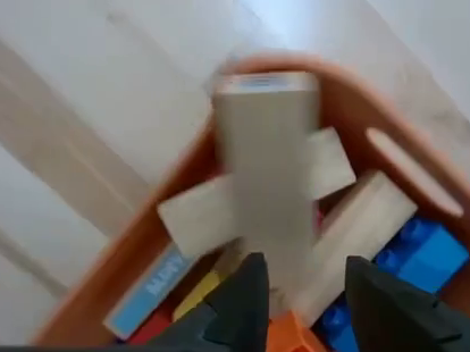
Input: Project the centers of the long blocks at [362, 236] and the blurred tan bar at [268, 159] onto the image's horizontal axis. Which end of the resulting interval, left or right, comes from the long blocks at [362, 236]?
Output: right
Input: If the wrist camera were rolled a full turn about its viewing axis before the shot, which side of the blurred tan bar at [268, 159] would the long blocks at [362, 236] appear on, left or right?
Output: right
